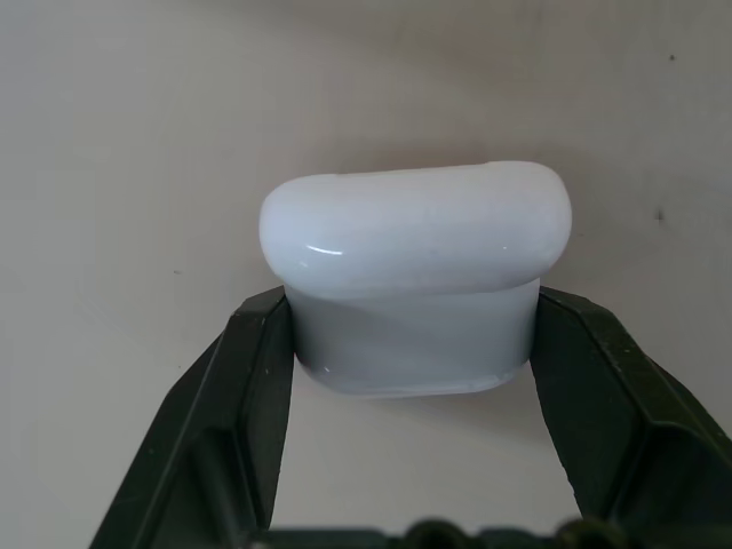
object width the white case = 47 millimeters
